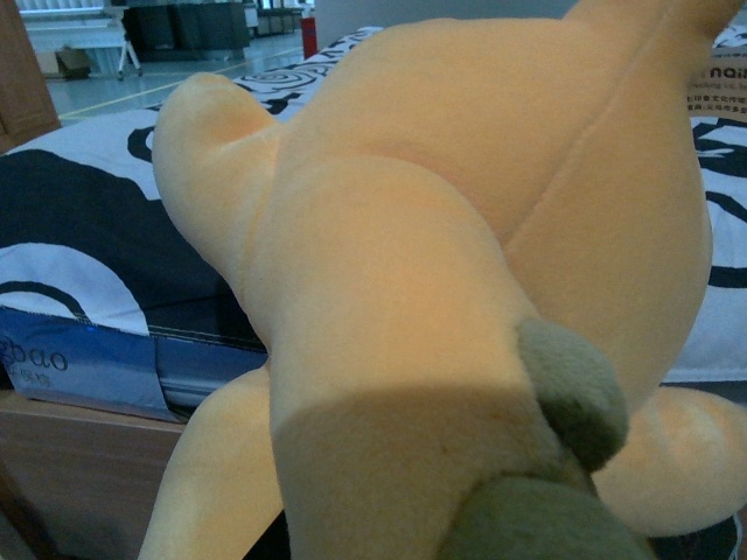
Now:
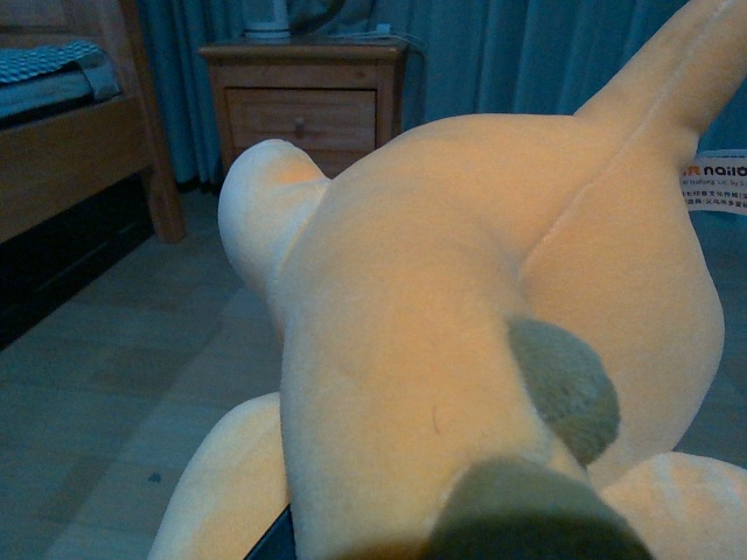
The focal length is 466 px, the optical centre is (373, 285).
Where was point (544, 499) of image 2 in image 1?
on the gripper
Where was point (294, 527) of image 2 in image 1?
on the gripper
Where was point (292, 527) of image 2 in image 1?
on the gripper
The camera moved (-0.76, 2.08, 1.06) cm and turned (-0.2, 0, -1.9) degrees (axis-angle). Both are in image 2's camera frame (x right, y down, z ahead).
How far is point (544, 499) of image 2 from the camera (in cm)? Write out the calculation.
In image 1: it moves with the camera, so can't triangulate
Estimated depth ≈ 6.5 cm
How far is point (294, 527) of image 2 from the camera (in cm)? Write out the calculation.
In image 1: it moves with the camera, so can't triangulate
Estimated depth ≈ 7.2 cm
